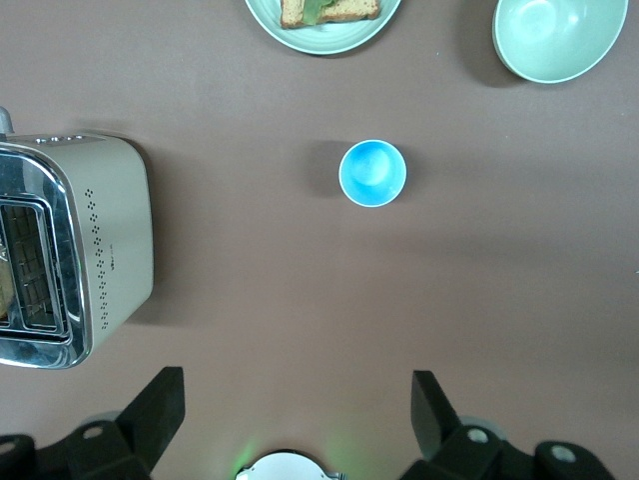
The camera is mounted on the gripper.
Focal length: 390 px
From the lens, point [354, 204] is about 53.9cm away.
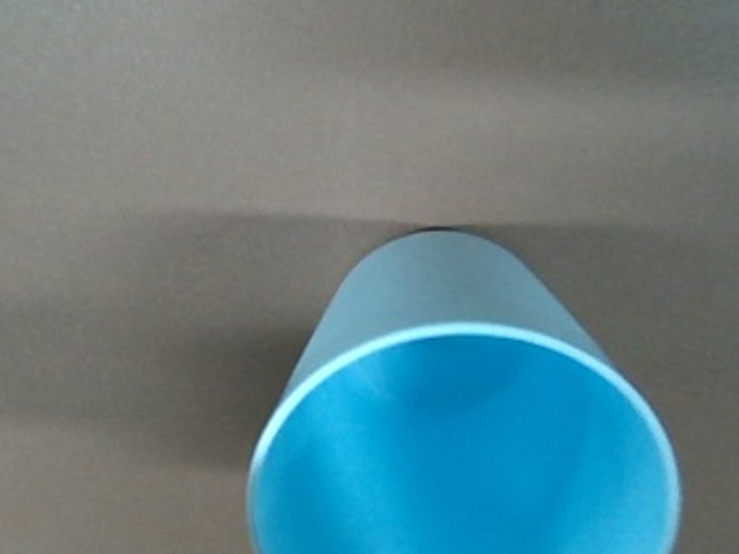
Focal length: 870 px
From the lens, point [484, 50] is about 20.3cm away.
